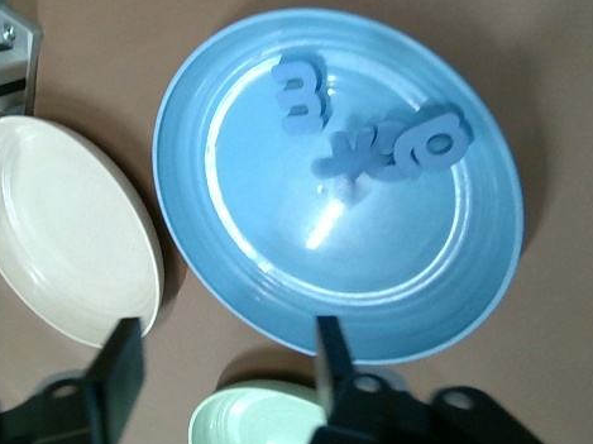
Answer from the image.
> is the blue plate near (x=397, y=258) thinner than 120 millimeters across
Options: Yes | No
No
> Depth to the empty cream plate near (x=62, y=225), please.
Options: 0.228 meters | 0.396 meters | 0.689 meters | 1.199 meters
0.396 meters
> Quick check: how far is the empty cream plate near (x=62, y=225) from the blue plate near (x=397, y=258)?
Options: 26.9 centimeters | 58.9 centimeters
26.9 centimeters
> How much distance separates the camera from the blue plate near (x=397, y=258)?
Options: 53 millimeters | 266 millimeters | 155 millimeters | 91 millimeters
266 millimeters
